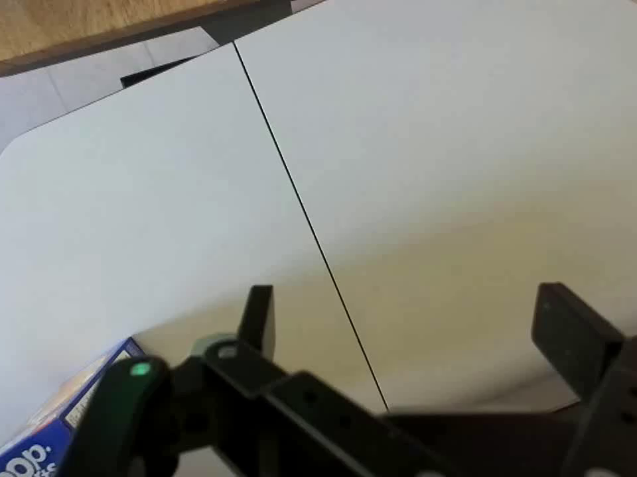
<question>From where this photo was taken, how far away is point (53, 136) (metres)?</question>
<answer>0.437 m</answer>
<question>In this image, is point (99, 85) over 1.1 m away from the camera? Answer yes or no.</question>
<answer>yes</answer>
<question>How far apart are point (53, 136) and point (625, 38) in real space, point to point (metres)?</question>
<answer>0.506 m</answer>
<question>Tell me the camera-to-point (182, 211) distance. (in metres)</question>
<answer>0.445 m</answer>
